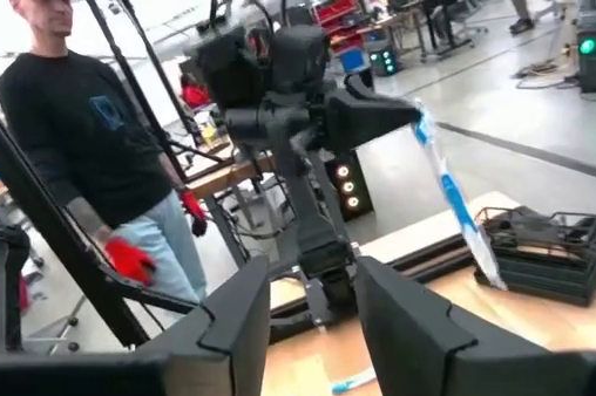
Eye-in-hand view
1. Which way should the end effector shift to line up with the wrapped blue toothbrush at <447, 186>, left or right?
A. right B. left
A.
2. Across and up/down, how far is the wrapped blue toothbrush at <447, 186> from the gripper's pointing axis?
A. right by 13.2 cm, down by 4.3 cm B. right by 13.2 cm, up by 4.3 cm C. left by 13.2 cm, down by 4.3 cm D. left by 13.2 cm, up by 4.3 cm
A.
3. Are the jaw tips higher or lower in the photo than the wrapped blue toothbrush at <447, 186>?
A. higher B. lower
B.
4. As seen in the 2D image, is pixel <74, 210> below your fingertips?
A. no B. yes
A.
